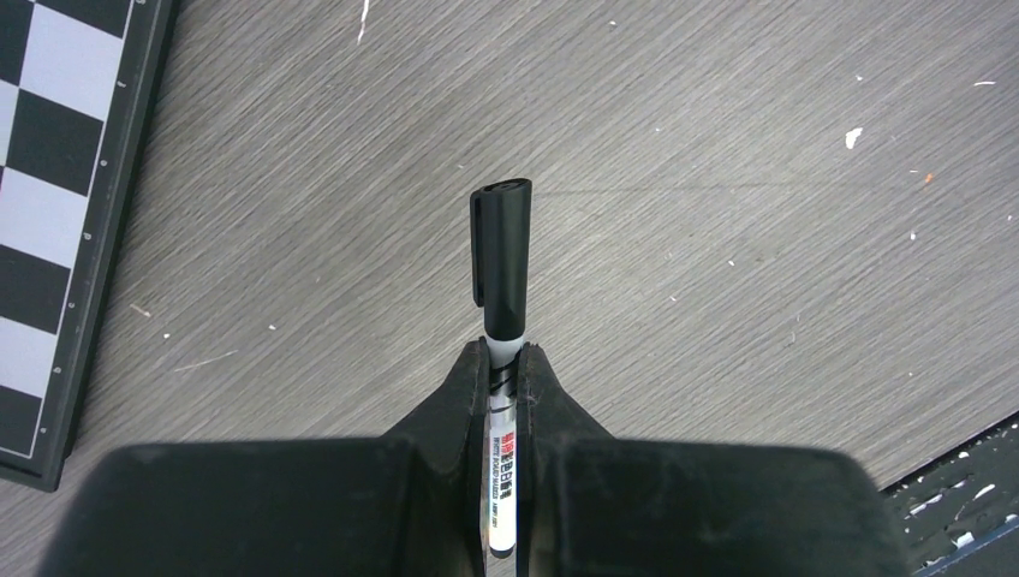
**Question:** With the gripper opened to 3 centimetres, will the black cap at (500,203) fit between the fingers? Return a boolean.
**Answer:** True

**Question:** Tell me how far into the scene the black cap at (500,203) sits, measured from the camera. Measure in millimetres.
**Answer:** 116 millimetres.

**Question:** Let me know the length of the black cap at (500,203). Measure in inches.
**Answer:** 1.5 inches.

